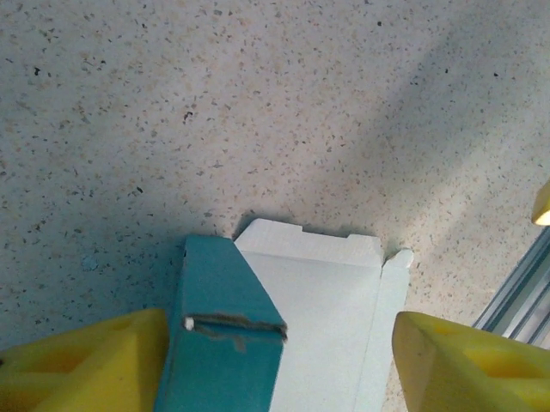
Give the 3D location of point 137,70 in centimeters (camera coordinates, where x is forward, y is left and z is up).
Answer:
(18.9, 7.8, 7.7)

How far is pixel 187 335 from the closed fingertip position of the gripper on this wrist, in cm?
2.5

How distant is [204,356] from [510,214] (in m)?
0.347

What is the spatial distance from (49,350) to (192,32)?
0.186 meters

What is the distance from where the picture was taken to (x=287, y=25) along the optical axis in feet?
0.720

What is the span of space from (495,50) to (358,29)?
14.6cm

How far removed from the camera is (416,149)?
27.1 cm

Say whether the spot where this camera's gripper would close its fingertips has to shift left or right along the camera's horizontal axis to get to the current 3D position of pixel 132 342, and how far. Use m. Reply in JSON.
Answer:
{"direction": "left", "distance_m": 0.033}

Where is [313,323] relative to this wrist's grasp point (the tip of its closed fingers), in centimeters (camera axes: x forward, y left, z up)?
(15.7, -2.7, -5.4)

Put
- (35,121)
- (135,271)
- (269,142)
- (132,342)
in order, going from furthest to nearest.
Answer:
(269,142), (135,271), (35,121), (132,342)

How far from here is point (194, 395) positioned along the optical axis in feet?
0.275

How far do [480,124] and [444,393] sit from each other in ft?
0.970

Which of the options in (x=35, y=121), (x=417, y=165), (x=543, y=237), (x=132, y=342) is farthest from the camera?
(x=543, y=237)

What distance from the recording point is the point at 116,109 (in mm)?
187

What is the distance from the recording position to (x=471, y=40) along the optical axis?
0.925 ft

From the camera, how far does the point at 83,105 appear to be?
0.181m

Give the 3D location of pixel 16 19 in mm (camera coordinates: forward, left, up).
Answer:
(166, 129, 93)

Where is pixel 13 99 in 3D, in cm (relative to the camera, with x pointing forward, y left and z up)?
(16.9, 13.3, 5.4)

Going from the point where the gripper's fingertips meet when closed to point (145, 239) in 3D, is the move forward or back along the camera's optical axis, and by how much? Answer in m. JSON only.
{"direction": "forward", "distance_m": 0.107}

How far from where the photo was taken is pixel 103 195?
189 millimetres

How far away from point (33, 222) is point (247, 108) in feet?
0.452

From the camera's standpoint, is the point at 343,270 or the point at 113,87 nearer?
the point at 113,87

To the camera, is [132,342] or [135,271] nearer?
[132,342]

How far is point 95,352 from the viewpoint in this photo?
6.8 cm

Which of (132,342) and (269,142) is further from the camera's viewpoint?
(269,142)

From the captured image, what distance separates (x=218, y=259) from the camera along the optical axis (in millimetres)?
155

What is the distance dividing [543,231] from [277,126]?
31.5 centimetres
